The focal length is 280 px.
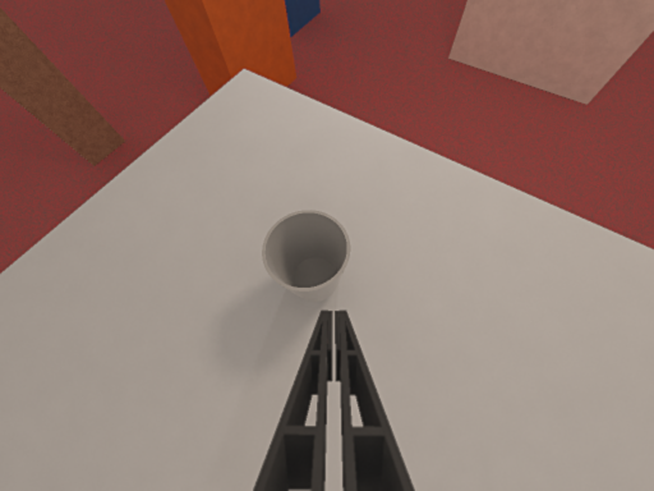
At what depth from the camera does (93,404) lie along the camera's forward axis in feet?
0.940

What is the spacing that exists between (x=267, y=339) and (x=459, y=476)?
0.215 m

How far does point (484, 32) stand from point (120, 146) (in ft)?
7.479

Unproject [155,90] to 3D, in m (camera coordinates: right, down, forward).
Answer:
(-1.172, -1.059, 1.909)

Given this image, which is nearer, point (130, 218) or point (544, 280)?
point (544, 280)

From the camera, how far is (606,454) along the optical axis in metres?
0.246

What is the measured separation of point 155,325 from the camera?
1.040ft

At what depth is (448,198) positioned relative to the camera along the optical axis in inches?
14.36

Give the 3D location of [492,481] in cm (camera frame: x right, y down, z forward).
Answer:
(14.4, 20.5, 24.3)

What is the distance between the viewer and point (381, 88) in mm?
1787

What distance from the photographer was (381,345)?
0.294 metres

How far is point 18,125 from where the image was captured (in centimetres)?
183.5

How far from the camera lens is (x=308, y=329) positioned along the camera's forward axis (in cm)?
30.6

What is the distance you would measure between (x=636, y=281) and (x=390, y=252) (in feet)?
0.877

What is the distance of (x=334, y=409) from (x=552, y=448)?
19.7 centimetres

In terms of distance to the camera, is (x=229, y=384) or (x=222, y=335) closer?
(x=229, y=384)

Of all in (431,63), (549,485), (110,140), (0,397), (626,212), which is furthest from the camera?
(431,63)
